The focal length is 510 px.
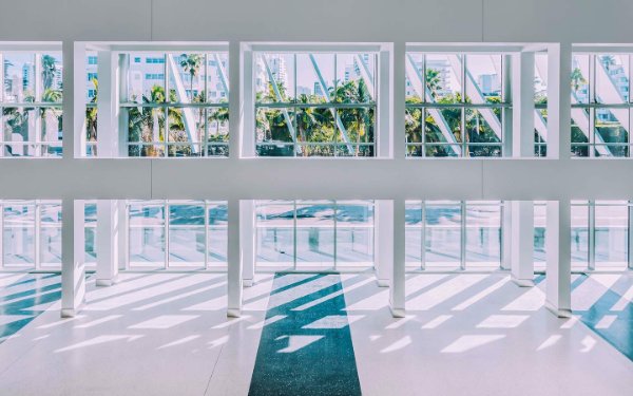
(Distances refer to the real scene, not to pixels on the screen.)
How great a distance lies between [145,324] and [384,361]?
5.07 meters

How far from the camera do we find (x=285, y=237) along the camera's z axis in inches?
914

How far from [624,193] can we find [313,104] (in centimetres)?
827

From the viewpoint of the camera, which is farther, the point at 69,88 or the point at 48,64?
the point at 48,64

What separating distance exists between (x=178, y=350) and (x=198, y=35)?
6.38 meters

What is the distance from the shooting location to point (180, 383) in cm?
773

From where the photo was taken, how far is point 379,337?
9.72 m

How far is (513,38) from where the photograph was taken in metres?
10.7

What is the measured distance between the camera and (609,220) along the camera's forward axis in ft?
89.5

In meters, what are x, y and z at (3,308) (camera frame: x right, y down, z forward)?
(-7.05, 2.50, 11.47)

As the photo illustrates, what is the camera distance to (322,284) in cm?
1384

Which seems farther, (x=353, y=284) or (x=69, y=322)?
(x=353, y=284)

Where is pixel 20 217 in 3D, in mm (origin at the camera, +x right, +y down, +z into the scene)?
(-15307, 982, 26328)

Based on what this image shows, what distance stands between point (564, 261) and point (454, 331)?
303 cm

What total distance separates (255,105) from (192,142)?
2717 millimetres

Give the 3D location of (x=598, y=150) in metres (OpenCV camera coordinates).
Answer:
(9.10, -1.53, 16.41)

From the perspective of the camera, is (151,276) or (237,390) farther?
(151,276)

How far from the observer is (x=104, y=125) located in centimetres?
1329

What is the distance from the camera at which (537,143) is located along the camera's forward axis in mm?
16609

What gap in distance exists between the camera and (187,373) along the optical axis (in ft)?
26.6

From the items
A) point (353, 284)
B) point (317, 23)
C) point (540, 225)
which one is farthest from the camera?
point (540, 225)

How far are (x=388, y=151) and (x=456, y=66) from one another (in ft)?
17.5

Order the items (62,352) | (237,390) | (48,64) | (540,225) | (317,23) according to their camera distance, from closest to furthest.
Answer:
(237,390)
(62,352)
(317,23)
(48,64)
(540,225)
